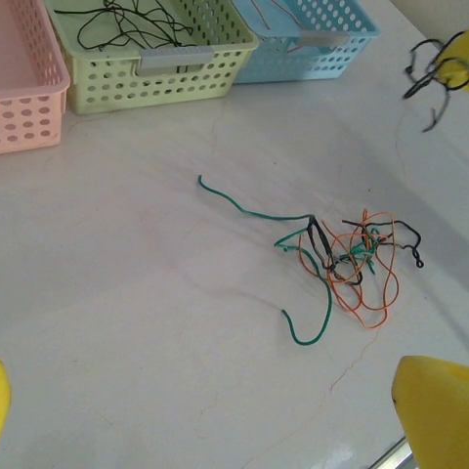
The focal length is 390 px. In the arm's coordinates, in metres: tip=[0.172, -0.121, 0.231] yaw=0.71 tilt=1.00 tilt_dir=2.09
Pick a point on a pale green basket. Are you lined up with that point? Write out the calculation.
Pale green basket: pixel (127, 77)
Where the gripper would land, going straight down: (116, 430)
Error right in the image ≈ -0.023 m, ignoring height (the point only appears right of the landing spot because of the viewpoint)
Error up in the image ≈ 0.307 m
Image right, in the arm's axes = (cos(yaw), sin(yaw)) = (cos(0.71), sin(0.71)) = (0.758, 0.652)
Image up, in the arm's axes = (-sin(yaw), cos(yaw)) = (-0.652, 0.758)
Move = error right × image right + error up × image up = -0.023 × (0.758, 0.652) + 0.307 × (-0.652, 0.758) = (-0.218, 0.218) m
New position = tip + move = (0.172, -0.121) + (-0.218, 0.218) = (-0.046, 0.097) m
Distance to move = √((-0.218)² + 0.218²) = 0.308 m
Lined up (within 0.02 m)? 0.308 ≥ 0.02, so no
